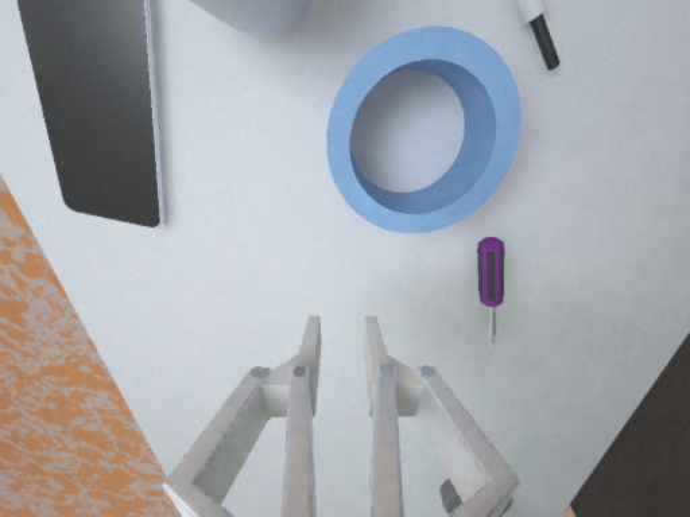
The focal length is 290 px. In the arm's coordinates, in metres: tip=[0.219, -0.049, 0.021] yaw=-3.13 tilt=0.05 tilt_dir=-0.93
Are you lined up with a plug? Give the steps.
Plug: pixel (539, 28)
Where the gripper would land: (346, 240)
Offset right in the picture ≈ 0.107 m
Offset up in the picture ≈ 0.133 m
Picture right, in the arm's axes = (cos(yaw), sin(yaw)) = (cos(-3.13), sin(-3.13)) = (-1.000, -0.012)
Picture up, in the arm's axes = (-sin(yaw), cos(yaw)) = (0.012, -1.000)
Move = offset right · picture right + offset up · picture up = 0.107 · (-1.000, -0.012) + 0.133 · (0.012, -1.000) = (-0.105, -0.134) m
Goal = tip + move = (0.219, -0.049) + (-0.105, -0.134) = (0.114, -0.183) m
Distance to move = √((-0.105)² + (-0.134)²) = 0.170 m
Lined up (within 0.02 m)? 0.170 ≥ 0.02, so no
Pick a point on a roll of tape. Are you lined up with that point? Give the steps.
Roll of tape: pixel (481, 132)
Where the gripper would land: (346, 240)
Offset right in the picture ≈ 0.078 m
Offset up in the picture ≈ 0.081 m
Picture right, in the arm's axes = (cos(yaw), sin(yaw)) = (cos(-3.13), sin(-3.13)) = (-1.000, -0.012)
Picture up, in the arm's axes = (-sin(yaw), cos(yaw)) = (0.012, -1.000)
Move = offset right · picture right + offset up · picture up = 0.078 · (-1.000, -0.012) + 0.081 · (0.012, -1.000) = (-0.077, -0.082) m
Goal = tip + move = (0.219, -0.049) + (-0.077, -0.082) = (0.142, -0.131) m
Distance to move = √((-0.077)² + (-0.082)²) = 0.112 m
Lined up (within 0.02 m)? 0.112 ≥ 0.02, so no
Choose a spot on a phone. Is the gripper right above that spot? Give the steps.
Phone: pixel (101, 104)
Where the gripper would land: (346, 240)
Offset right in the picture ≈ -0.154 m
Offset up in the picture ≈ 0.096 m
Picture right, in the arm's axes = (cos(yaw), sin(yaw)) = (cos(-3.13), sin(-3.13)) = (-1.000, -0.012)
Picture up, in the arm's axes = (-sin(yaw), cos(yaw)) = (0.012, -1.000)
Move = offset right · picture right + offset up · picture up = -0.154 · (-1.000, -0.012) + 0.096 · (0.012, -1.000) = (0.155, -0.094) m
Goal = tip + move = (0.219, -0.049) + (0.155, -0.094) = (0.374, -0.143) m
Distance to move = √(0.155² + (-0.094)²) = 0.181 m
Lined up (within 0.02 m)? 0.181 ≥ 0.02, so no
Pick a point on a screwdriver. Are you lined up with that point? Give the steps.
Screwdriver: pixel (491, 279)
Where the gripper would land: (346, 240)
Offset right in the picture ≈ 0.112 m
Offset up in the picture ≈ -0.023 m
Picture right, in the arm's axes = (cos(yaw), sin(yaw)) = (cos(-3.13), sin(-3.13)) = (-1.000, -0.012)
Picture up, in the arm's axes = (-sin(yaw), cos(yaw)) = (0.012, -1.000)
Move = offset right · picture right + offset up · picture up = 0.112 · (-1.000, -0.012) + (-0.023) · (0.012, -1.000) = (-0.112, 0.022) m
Goal = tip + move = (0.219, -0.049) + (-0.112, 0.022) = (0.107, -0.027) m
Distance to move = √((-0.112)² + 0.022²) = 0.114 m
Lined up (within 0.02 m)? 0.114 ≥ 0.02, so no
